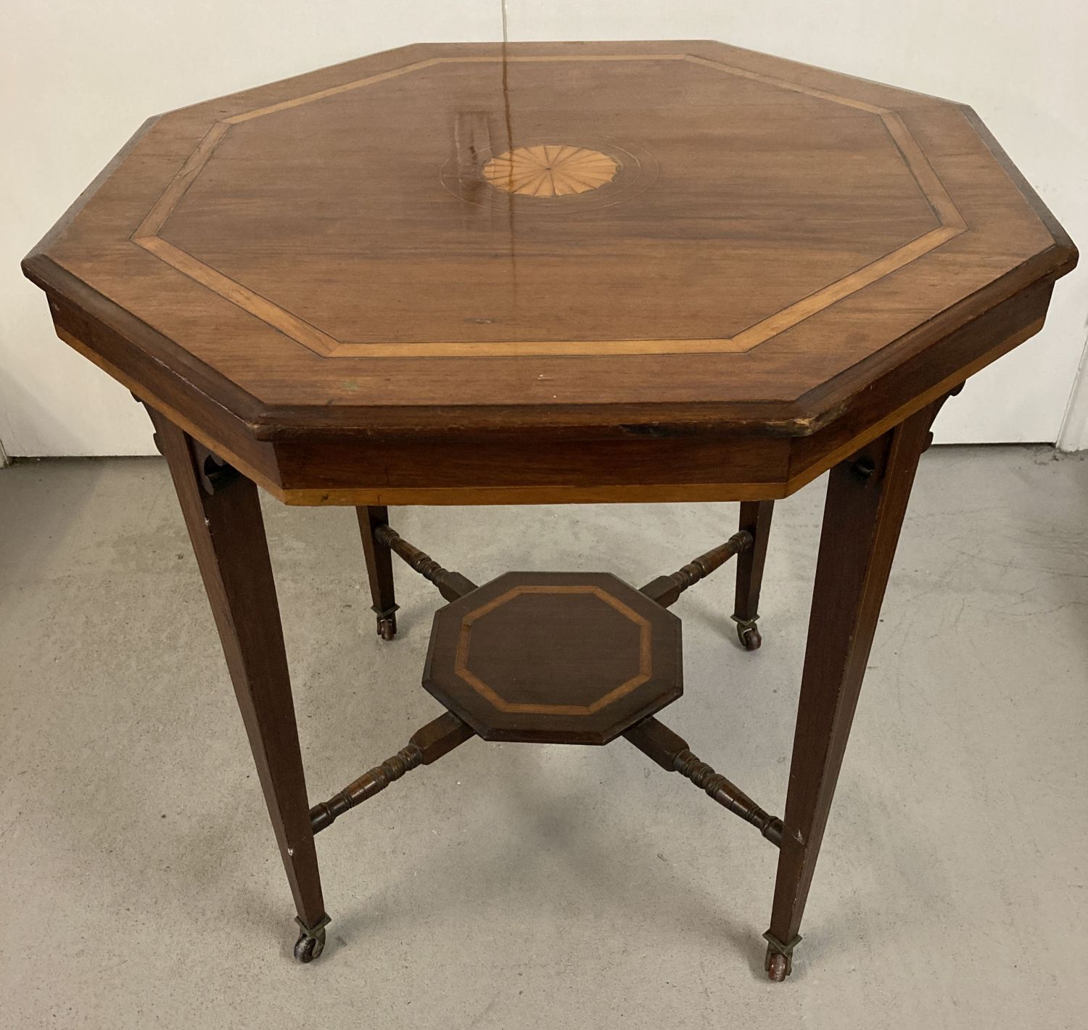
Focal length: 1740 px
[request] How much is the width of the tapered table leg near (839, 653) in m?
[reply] 0.05
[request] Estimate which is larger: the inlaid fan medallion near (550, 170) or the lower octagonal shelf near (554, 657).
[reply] lower octagonal shelf
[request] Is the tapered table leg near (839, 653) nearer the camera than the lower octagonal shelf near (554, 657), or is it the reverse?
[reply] tapered table leg
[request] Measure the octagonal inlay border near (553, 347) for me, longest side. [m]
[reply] 0.63
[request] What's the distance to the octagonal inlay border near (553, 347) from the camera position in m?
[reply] 1.24
